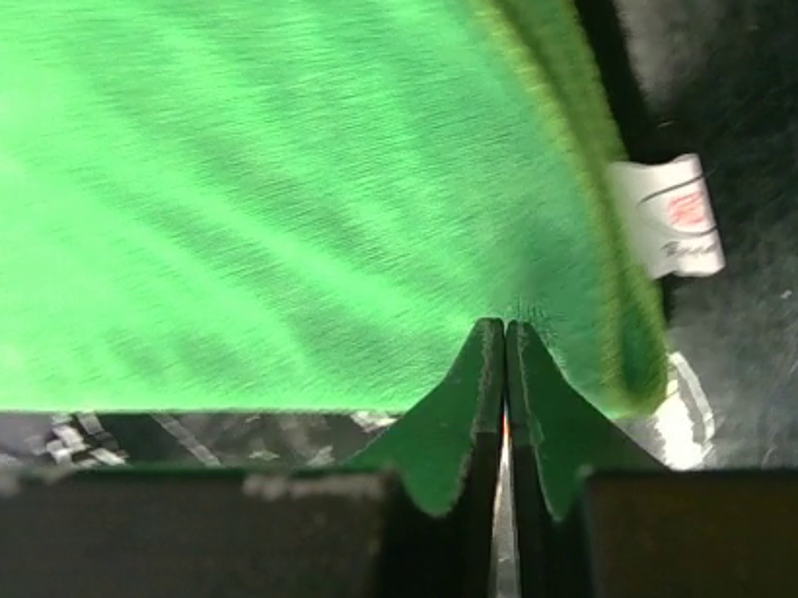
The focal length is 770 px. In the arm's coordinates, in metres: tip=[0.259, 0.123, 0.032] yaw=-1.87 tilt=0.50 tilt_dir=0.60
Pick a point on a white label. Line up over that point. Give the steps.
White label: at (664, 201)
Where the gripper would land: (524, 311)
Offset right in the picture ≈ 0.024 m
Offset up in the picture ≈ 0.025 m
Picture right, in the arm's axes = (cos(yaw), sin(yaw)) = (cos(-1.87), sin(-1.87)) = (-0.295, -0.956)
Picture up, in the arm's axes = (-sin(yaw), cos(yaw)) = (0.956, -0.295)
Move = offset right · picture right + offset up · picture up = 0.024 · (-0.295, -0.956) + 0.025 · (0.956, -0.295) = (0.017, -0.030) m
Goal = tip + move = (0.259, 0.123) + (0.017, -0.030) = (0.276, 0.093) m
Distance to move = √(0.017² + (-0.030)²) = 0.034 m
Lined up already (within 0.02 m)? 0.034 ≥ 0.02, so no
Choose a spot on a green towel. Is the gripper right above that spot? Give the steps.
Green towel: at (248, 115)
Where the gripper would land: (524, 311)
Offset right in the picture ≈ -0.063 m
Offset up in the picture ≈ 0.033 m
Picture right, in the arm's axes = (cos(yaw), sin(yaw)) = (cos(-1.87), sin(-1.87)) = (-0.295, -0.956)
Picture up, in the arm's axes = (-sin(yaw), cos(yaw)) = (0.956, -0.295)
Move = offset right · picture right + offset up · picture up = -0.063 · (-0.295, -0.956) + 0.033 · (0.956, -0.295) = (0.050, 0.050) m
Goal = tip + move = (0.259, 0.123) + (0.050, 0.050) = (0.309, 0.173) m
Distance to move = √(0.050² + 0.050²) = 0.071 m
Lined up (within 0.02 m)? 0.071 ≥ 0.02, so no
